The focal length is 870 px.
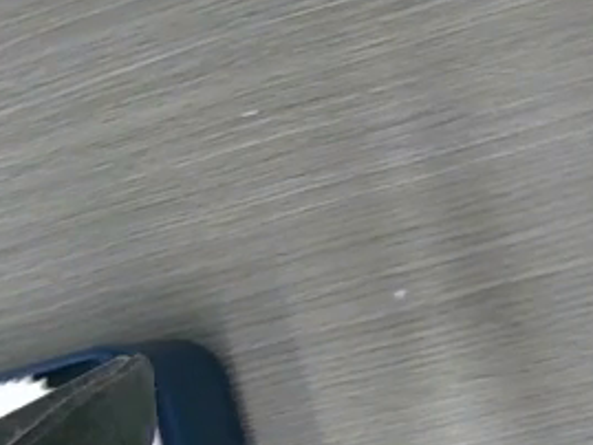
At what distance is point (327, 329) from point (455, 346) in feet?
0.159

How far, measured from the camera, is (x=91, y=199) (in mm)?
358

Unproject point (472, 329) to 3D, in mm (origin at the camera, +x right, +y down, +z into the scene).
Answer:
(64, 38, 305)

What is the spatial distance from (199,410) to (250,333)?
1.57 inches

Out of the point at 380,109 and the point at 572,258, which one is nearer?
the point at 572,258

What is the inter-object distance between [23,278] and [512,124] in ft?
0.670

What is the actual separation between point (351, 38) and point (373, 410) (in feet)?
0.456

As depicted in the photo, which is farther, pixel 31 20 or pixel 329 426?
pixel 31 20

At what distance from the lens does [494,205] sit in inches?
12.06

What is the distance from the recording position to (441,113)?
0.315 meters

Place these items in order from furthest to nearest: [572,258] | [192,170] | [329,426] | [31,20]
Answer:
1. [31,20]
2. [192,170]
3. [329,426]
4. [572,258]

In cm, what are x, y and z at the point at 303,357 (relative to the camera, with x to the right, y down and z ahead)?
(0.3, 5.1, 32.4)

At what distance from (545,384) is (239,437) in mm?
115

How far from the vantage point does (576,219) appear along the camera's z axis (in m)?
0.296

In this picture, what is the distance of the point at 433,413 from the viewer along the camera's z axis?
30.7 cm

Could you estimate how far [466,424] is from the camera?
0.992 ft

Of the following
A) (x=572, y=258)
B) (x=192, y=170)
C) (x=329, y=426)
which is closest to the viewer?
(x=572, y=258)

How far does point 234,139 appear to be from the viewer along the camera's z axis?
1.117 ft

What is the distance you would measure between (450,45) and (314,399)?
0.461 ft

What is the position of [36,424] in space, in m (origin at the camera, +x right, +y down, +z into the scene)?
(-0.032, 0.025, 0.111)

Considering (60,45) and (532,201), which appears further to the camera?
(60,45)

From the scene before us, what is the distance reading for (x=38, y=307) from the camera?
0.362 meters

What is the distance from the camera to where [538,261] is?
299 millimetres
